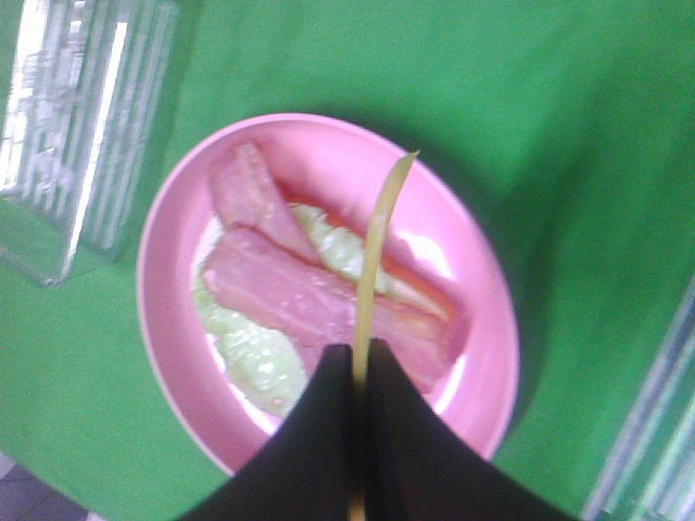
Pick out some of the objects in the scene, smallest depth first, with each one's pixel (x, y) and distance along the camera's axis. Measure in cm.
1. clear plastic container: [648, 472]; 24.6 cm
2. pink bowl: [341, 165]; 27.7 cm
3. pink meat slice: [243, 190]; 27.8 cm
4. pink meat slice: [248, 274]; 28.0 cm
5. clear plastic container: [86, 76]; 34.2 cm

